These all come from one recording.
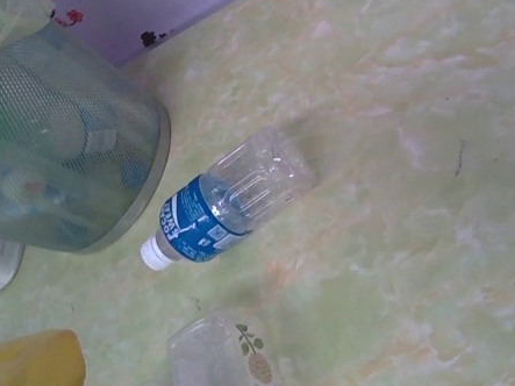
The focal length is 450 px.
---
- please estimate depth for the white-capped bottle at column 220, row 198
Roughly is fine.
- Roughly 0.36 meters from the viewpoint.
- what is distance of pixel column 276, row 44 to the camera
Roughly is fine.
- Estimated at 0.47 meters.
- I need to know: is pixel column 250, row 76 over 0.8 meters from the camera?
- no
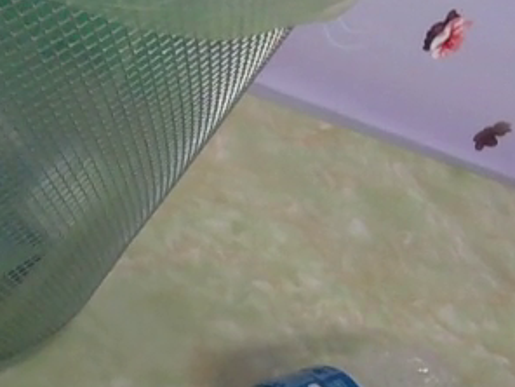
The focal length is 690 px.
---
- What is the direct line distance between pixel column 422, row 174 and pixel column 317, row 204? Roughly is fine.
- Best guess: 0.15 meters.
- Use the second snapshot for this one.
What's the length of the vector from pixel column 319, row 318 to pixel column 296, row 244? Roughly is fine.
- My estimate is 0.06 meters.
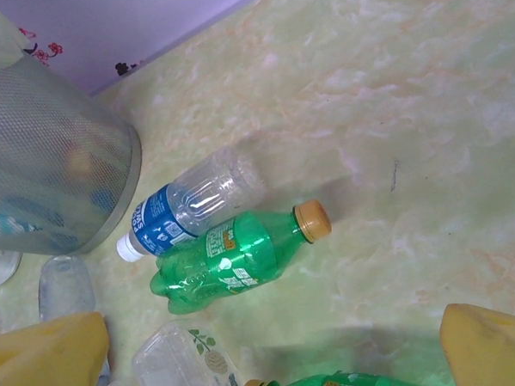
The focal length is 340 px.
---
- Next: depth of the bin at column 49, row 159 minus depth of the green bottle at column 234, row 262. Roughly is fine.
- 0.09 meters behind.
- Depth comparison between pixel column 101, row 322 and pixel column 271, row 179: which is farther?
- Pixel column 271, row 179, I'd say.
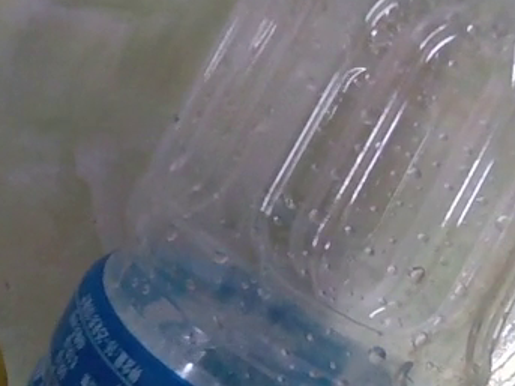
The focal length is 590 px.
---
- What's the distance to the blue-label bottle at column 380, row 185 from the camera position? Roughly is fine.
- Maybe 0.13 meters.
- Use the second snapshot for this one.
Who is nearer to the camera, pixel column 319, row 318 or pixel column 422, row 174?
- Pixel column 319, row 318 is closest.
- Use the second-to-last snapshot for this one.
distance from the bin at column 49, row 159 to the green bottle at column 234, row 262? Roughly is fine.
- They're about 0.23 meters apart.
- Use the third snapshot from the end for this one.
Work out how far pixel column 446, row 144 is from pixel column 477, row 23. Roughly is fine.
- About 0.14 meters apart.
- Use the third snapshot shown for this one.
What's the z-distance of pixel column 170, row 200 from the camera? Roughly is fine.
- Its depth is about 0.31 meters.
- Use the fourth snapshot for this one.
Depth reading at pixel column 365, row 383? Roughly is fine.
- About 0.08 meters.
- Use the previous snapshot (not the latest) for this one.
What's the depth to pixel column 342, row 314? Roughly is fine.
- The depth is 0.25 meters.
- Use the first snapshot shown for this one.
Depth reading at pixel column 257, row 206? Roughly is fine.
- It's about 0.36 meters away.
